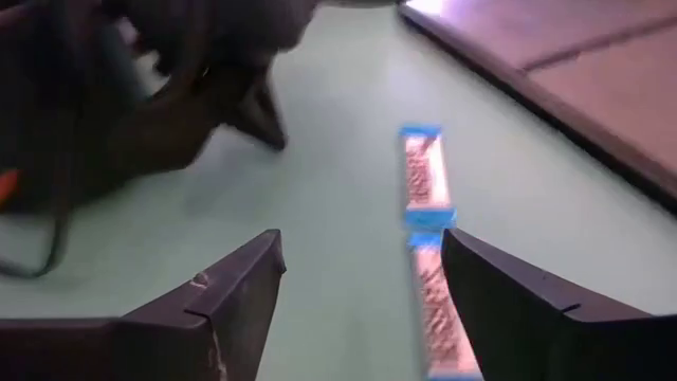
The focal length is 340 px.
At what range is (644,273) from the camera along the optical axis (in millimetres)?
204

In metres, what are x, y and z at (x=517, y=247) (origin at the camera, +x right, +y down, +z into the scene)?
(0.115, 0.036, 0.220)

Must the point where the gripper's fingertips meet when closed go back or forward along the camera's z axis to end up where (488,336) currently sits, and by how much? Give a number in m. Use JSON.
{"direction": "back", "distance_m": 0.027}

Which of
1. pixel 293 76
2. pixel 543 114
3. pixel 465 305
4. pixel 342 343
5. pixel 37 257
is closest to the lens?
pixel 465 305

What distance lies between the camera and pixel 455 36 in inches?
14.43

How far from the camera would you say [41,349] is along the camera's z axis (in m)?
0.034

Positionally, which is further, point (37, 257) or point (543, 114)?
point (543, 114)

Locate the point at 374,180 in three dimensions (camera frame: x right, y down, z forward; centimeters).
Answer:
(2.8, -0.7, 26.0)

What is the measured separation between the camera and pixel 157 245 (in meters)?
0.234

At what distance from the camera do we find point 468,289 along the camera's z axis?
0.298 ft

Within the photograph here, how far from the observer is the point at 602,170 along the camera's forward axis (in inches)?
10.08

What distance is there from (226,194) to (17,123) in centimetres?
14.0

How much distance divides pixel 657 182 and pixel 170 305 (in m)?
0.304

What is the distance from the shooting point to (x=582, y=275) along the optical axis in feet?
0.673

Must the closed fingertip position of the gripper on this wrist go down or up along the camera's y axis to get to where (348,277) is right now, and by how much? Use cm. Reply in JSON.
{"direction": "down", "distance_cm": 3.5}

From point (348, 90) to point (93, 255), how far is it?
246mm

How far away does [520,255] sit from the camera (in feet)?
0.708

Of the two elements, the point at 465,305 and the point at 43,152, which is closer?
the point at 465,305

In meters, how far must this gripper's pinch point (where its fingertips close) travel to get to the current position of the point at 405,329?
0.104

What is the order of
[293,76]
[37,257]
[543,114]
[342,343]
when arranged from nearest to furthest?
[342,343] < [37,257] < [543,114] < [293,76]

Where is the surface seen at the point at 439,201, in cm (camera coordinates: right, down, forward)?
(7.2, 0.8, 24.5)

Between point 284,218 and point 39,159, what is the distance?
0.180 metres

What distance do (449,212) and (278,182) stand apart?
12.5 centimetres

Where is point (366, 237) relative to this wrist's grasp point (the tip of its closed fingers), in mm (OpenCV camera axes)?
(9, 13, 120)

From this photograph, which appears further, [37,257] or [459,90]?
[459,90]

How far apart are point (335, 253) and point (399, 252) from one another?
0.041m

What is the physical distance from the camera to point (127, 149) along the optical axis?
186mm
